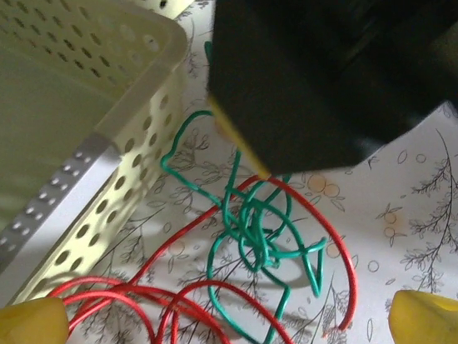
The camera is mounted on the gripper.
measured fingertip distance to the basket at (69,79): 8.5 inches
